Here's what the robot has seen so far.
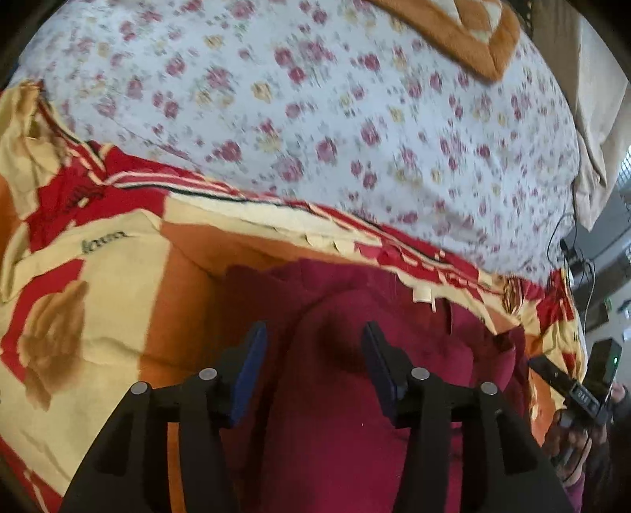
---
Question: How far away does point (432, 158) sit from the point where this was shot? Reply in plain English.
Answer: 298 millimetres or so.

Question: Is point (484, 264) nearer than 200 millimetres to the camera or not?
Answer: No

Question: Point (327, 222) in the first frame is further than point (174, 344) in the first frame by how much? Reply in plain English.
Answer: By about 152 millimetres.

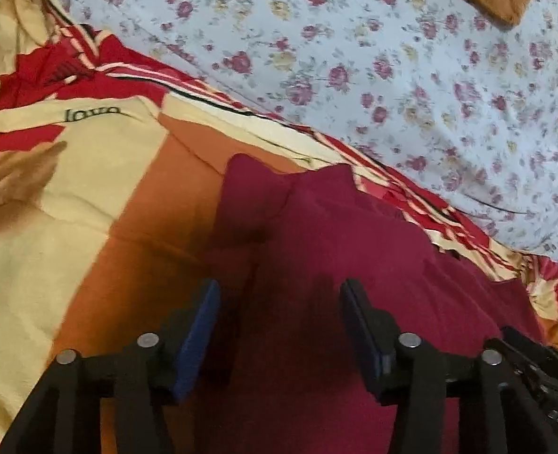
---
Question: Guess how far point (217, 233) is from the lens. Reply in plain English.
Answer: That's 165 millimetres.

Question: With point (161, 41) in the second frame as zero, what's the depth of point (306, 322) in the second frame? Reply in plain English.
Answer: Approximately -127 millimetres.

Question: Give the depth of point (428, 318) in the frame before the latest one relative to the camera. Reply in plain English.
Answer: It's about 260 millimetres away.

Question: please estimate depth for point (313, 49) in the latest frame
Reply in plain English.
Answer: Its depth is about 280 millimetres.

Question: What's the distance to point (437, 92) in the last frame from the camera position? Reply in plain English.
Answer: 316 millimetres or so.

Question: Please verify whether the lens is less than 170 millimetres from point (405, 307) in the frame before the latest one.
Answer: No

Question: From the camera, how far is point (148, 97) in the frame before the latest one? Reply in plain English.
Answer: Close to 183 millimetres.

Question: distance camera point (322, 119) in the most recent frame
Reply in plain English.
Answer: Point (322, 119) in the most recent frame sits about 322 millimetres away.

